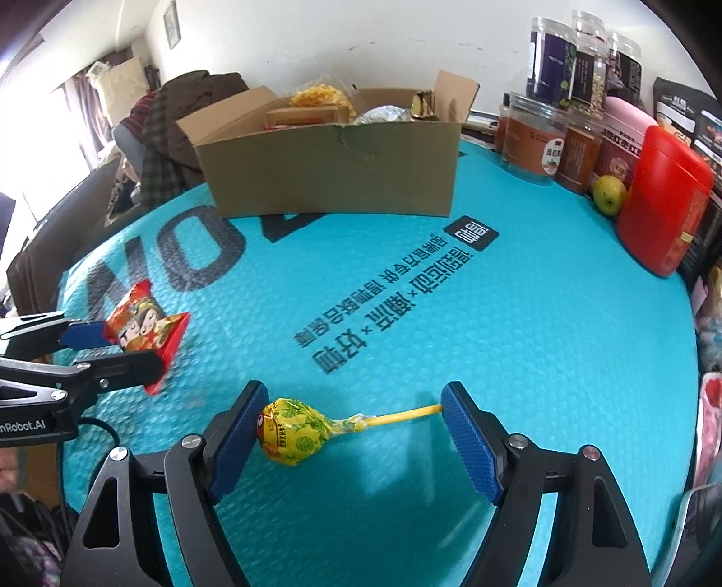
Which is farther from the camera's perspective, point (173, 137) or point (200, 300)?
point (173, 137)

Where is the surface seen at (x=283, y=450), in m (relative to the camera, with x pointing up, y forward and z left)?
(-0.052, 0.090, 0.026)

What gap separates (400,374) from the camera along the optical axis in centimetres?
14.2

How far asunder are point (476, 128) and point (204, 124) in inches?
17.08

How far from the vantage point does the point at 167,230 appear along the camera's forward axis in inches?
10.42

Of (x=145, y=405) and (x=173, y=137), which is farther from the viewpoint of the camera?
(x=173, y=137)

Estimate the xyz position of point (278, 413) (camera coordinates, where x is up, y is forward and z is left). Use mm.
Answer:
(-39, 95, 29)

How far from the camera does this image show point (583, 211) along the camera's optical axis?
240 millimetres

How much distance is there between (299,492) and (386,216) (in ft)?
0.705

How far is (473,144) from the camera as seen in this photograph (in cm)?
36.7

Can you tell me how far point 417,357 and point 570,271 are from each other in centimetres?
15.9

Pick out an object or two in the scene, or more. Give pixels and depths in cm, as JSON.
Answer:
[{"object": "yellow lollipop", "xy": [293, 429], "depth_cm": 9.1}]

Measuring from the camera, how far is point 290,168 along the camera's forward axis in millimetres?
204

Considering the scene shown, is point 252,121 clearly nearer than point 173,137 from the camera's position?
Yes

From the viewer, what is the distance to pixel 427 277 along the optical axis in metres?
0.184

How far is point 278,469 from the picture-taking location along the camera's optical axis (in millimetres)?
114

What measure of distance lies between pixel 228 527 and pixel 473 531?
0.115m

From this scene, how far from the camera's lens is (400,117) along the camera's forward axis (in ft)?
0.853
